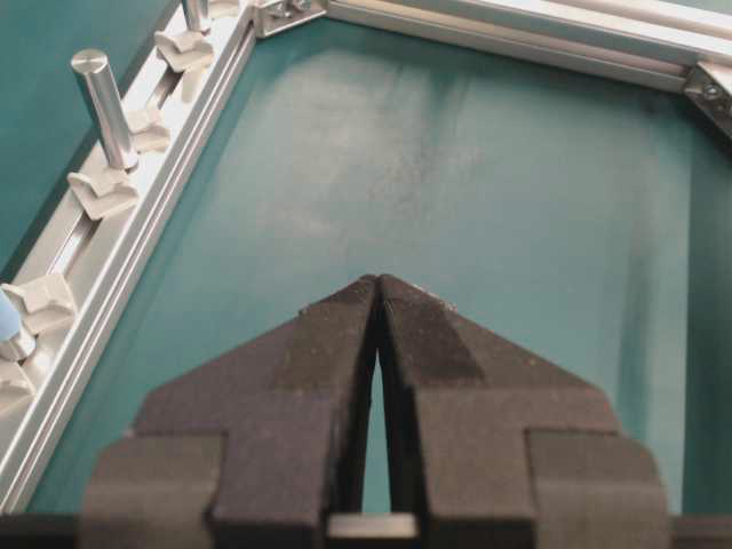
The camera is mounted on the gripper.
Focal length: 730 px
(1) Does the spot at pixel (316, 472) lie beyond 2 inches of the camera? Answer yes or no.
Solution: yes
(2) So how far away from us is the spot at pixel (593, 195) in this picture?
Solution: 12.6 inches
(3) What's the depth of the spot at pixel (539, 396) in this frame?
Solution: 3.2 inches
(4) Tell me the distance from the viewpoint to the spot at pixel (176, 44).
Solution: 12.0 inches
